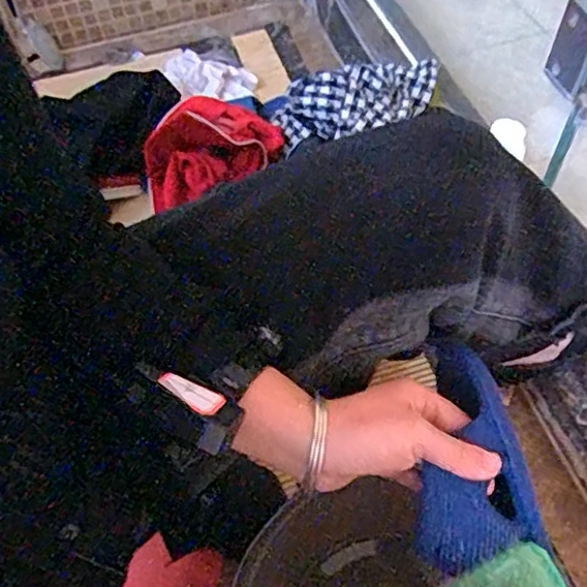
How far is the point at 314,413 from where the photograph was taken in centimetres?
37.1

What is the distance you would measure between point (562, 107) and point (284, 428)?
1.11 metres

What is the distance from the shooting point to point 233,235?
42.8cm

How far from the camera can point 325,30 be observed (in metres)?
1.29

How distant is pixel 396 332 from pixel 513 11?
3.693ft

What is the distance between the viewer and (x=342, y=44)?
126.9cm

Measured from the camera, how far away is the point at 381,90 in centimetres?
87.1

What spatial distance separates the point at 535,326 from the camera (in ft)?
1.85

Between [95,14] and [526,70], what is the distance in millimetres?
875

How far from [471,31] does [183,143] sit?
0.74m

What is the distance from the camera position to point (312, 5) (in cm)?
130.7

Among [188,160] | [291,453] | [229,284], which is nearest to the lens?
[291,453]

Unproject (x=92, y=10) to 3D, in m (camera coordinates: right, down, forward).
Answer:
(-0.400, -0.562, 1.229)

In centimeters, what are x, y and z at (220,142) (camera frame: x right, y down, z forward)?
(-10.1, -20.9, 85.6)

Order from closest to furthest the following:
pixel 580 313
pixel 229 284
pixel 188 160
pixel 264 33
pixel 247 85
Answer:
pixel 229 284 → pixel 580 313 → pixel 188 160 → pixel 247 85 → pixel 264 33

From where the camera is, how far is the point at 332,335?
424 mm

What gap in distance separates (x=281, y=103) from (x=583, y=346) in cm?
58.1

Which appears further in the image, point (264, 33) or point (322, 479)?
point (264, 33)

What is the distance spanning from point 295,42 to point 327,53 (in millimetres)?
75

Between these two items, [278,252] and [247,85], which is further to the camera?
[247,85]

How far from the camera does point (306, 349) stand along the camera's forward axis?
425 millimetres

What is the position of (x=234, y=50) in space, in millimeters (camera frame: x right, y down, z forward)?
(-122, -499, 1271)

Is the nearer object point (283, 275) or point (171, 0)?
point (283, 275)
